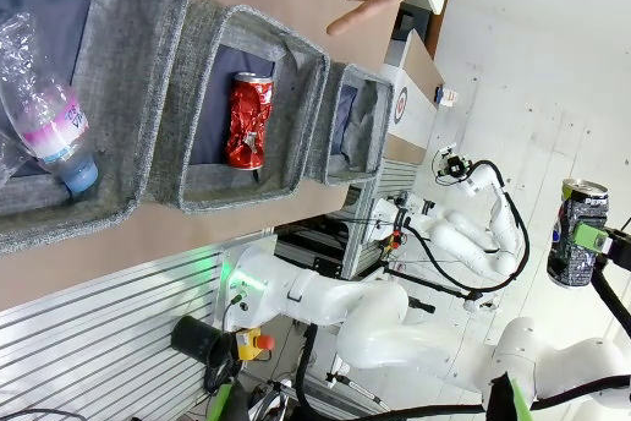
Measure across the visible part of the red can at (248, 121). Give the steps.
Real size ≈ 4.6 cm
Edges: (231, 119), (266, 123)
Size in the image = √((266 - 231)² + (123 - 119)²) = 35 px
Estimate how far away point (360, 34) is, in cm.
83.7
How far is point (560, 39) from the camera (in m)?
2.892
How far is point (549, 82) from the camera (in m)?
3.029
